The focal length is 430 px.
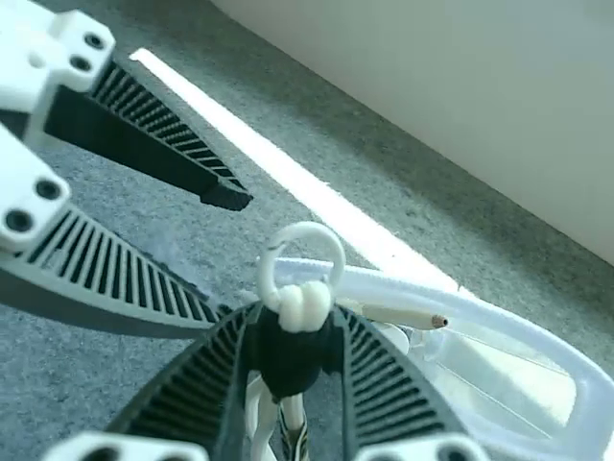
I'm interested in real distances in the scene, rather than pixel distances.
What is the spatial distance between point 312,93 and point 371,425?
0.54 meters

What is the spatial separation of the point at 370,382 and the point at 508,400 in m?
0.27

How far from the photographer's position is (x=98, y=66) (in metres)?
0.12

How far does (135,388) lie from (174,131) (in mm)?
183

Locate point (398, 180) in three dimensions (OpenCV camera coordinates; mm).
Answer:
(91, -57, 485)

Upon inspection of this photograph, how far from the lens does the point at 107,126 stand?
129mm

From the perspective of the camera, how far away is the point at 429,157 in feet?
1.75

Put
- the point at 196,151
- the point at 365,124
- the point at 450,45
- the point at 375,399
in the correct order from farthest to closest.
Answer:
the point at 365,124 → the point at 450,45 → the point at 196,151 → the point at 375,399

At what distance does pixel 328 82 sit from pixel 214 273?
374 millimetres

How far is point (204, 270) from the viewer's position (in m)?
0.33

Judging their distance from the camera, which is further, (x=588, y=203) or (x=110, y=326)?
(x=588, y=203)

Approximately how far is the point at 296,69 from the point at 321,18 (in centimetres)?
7.3

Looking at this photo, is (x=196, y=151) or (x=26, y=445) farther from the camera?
(x=26, y=445)

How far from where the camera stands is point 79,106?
12.2 centimetres

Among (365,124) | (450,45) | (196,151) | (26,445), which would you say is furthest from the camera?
(365,124)

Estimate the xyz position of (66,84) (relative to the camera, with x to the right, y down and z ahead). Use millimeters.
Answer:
(-68, -40, 117)

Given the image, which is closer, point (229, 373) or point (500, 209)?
point (229, 373)

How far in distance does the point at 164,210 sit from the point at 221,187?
23.3 cm

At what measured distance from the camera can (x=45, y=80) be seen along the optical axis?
106 millimetres

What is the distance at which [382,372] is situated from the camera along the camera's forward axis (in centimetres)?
9.5

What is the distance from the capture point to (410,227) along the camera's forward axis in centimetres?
43.2

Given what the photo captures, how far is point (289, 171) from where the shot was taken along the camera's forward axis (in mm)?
445

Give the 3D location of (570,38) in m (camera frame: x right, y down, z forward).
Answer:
(0.241, -0.183, 0.412)
